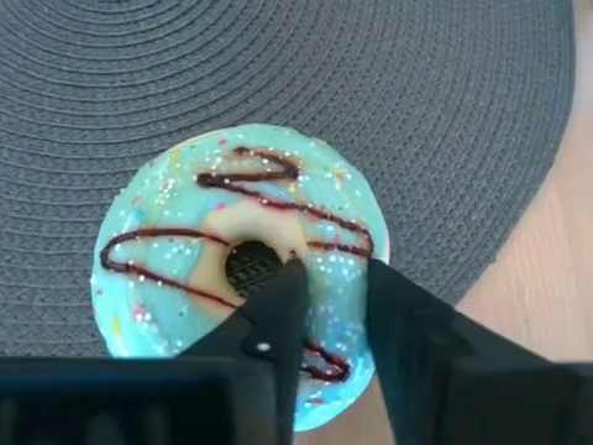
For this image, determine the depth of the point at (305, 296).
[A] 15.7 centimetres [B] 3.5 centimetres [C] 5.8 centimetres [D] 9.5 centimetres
D
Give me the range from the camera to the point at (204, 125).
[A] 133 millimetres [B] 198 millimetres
A
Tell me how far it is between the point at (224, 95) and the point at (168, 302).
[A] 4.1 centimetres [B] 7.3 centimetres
B
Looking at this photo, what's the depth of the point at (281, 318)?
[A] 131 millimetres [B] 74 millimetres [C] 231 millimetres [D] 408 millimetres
B
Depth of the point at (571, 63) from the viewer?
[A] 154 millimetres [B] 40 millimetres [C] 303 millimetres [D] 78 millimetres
A
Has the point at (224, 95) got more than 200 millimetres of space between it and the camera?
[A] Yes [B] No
B
